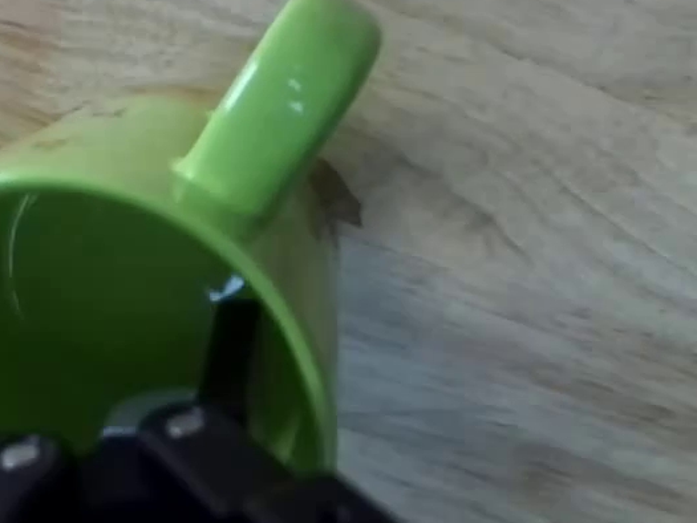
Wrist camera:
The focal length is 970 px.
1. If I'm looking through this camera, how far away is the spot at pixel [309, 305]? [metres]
The camera is 0.16 m from the spot at pixel [309, 305].
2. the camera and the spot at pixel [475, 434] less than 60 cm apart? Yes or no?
yes
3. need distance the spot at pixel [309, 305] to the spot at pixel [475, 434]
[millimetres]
Best guess: 110 mm.
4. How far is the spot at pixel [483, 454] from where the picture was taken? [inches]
Close to 10 in.
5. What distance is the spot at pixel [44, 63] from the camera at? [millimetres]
Roughly 225 mm.
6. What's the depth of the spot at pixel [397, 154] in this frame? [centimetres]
23 cm or so.
